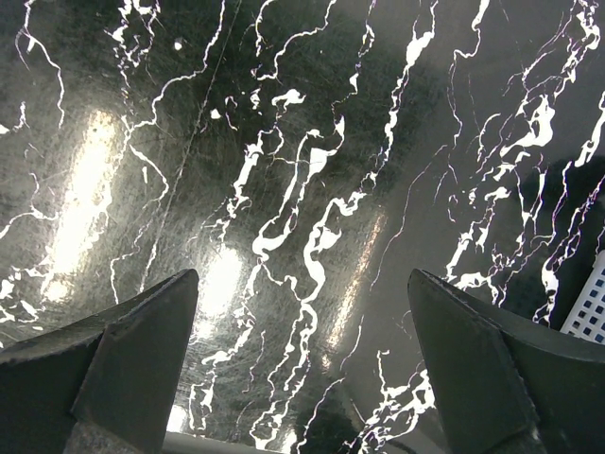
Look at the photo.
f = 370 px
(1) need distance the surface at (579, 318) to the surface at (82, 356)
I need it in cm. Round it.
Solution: roughly 39 centimeters
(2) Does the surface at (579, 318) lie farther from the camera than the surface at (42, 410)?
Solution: yes
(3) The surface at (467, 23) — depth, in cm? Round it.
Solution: roughly 27 centimeters
